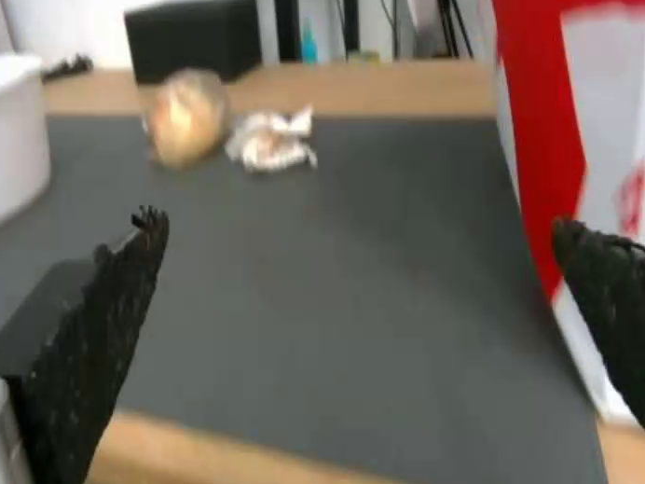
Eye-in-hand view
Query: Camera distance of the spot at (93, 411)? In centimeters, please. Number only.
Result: 8.9
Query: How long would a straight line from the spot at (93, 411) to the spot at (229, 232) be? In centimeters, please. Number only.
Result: 28.9
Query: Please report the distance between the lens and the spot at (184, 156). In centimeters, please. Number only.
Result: 47.3
